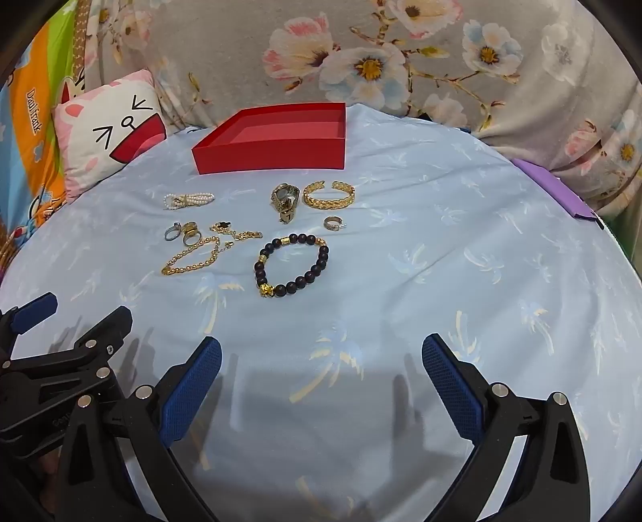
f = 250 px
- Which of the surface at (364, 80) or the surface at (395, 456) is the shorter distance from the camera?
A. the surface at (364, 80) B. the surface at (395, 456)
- B.
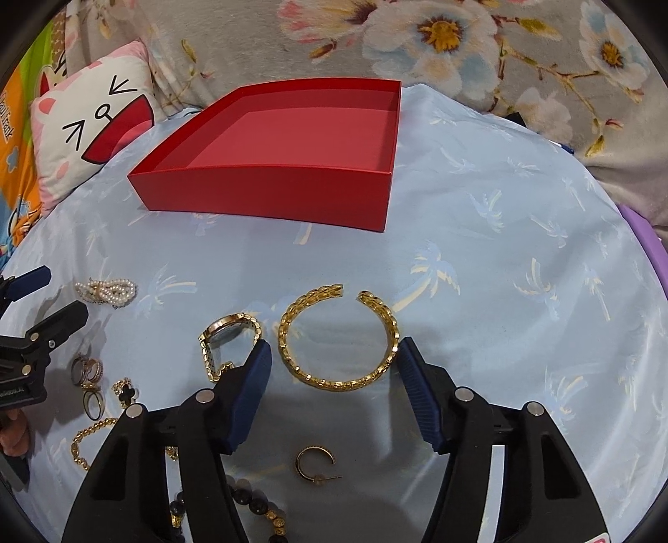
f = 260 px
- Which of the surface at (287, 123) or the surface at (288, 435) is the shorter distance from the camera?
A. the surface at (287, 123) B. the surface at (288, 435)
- B.
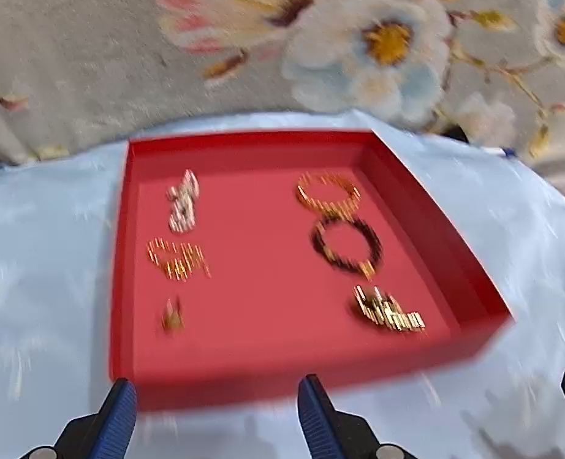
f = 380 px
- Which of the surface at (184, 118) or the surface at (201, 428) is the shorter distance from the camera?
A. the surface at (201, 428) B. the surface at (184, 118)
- A.
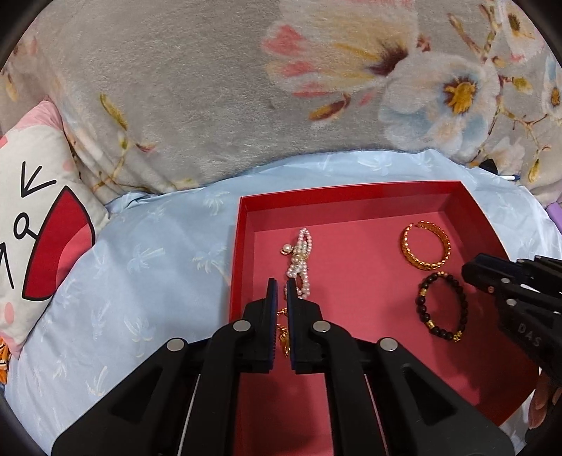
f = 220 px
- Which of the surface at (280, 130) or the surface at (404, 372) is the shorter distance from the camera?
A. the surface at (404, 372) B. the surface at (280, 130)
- A.
